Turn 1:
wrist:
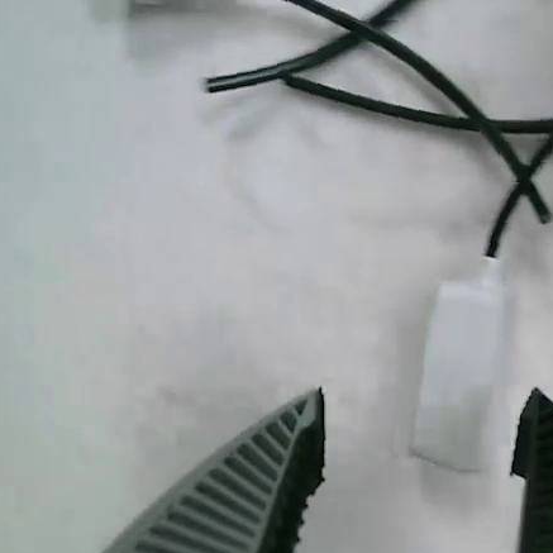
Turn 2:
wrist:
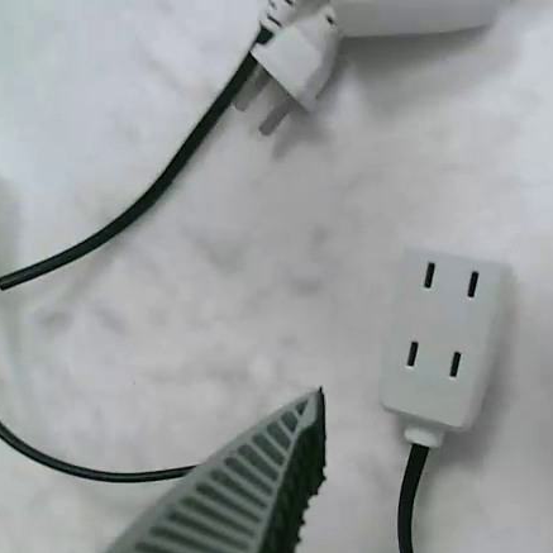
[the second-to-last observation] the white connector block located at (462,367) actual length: 2.5 inches
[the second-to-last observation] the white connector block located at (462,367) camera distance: 6.6 inches
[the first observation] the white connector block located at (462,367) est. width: 1.0 inches
